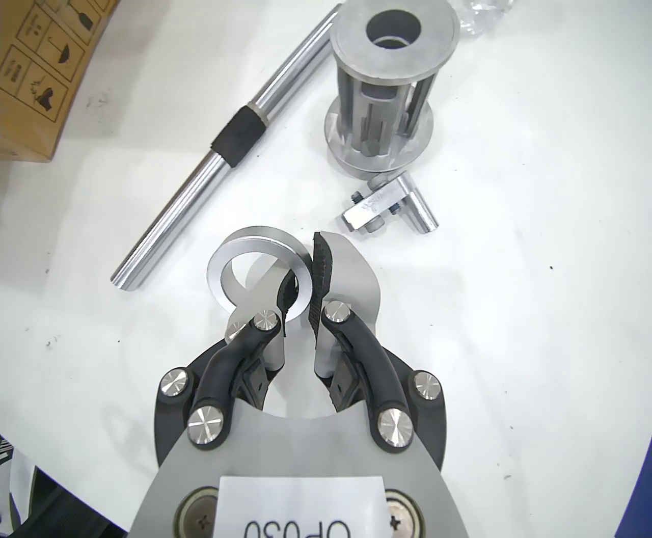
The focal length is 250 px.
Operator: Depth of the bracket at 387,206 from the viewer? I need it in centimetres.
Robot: 11 centimetres
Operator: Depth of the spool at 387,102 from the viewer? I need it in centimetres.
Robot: 9 centimetres
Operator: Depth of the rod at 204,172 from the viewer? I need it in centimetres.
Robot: 14 centimetres
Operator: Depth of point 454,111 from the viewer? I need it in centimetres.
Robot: 14 centimetres
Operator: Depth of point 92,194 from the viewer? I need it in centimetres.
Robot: 17 centimetres
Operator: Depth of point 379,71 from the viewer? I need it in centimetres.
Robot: 8 centimetres
